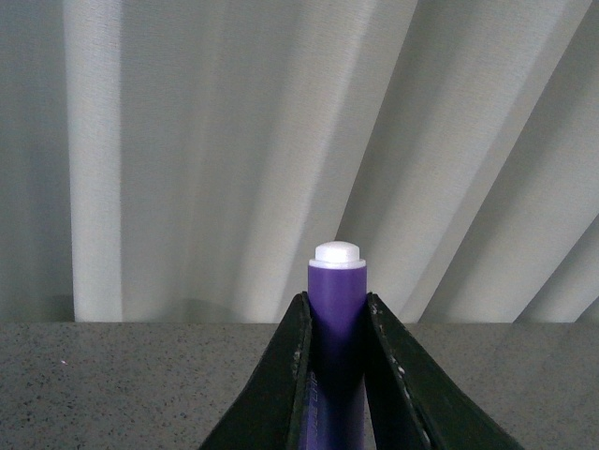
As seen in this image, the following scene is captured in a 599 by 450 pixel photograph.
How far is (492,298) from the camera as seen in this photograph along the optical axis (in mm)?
509

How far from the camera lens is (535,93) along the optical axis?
1.076 feet

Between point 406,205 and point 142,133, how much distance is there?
25.5cm

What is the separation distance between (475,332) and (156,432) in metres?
0.422

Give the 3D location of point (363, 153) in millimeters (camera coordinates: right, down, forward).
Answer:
(59, -70, 341)

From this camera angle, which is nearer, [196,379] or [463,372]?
[196,379]

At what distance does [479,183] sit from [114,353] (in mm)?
379

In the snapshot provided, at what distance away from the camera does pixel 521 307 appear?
0.522 metres

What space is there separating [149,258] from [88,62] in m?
0.165

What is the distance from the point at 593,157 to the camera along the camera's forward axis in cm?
40.6

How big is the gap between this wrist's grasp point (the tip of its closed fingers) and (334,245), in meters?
0.020

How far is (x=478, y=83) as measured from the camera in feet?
1.053

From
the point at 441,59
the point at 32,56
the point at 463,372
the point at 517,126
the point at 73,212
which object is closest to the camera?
the point at 32,56

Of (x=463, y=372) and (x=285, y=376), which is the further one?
(x=463, y=372)

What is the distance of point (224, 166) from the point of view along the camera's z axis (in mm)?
352

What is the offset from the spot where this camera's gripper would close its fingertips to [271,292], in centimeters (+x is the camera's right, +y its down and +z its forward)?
(-3.8, 4.4, 29.1)

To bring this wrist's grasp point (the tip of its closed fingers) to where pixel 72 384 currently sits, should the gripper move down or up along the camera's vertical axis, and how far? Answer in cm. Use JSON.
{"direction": "down", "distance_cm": 10.0}

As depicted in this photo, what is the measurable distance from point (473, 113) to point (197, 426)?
13.81 inches

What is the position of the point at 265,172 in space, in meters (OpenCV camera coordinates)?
(-0.031, -0.053, 0.345)

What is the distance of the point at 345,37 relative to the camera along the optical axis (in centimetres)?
26.5

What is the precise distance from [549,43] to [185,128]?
30.5 centimetres

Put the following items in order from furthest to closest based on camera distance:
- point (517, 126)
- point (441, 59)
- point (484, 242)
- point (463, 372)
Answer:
point (484, 242)
point (463, 372)
point (517, 126)
point (441, 59)

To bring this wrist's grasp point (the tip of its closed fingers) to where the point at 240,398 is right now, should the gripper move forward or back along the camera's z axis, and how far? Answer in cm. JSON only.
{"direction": "back", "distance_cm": 3.8}

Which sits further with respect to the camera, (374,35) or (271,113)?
(271,113)

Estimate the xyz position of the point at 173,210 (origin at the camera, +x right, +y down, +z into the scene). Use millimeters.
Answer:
(-111, -18, 329)

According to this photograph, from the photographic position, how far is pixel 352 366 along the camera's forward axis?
87mm

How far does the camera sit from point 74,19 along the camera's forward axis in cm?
22.5
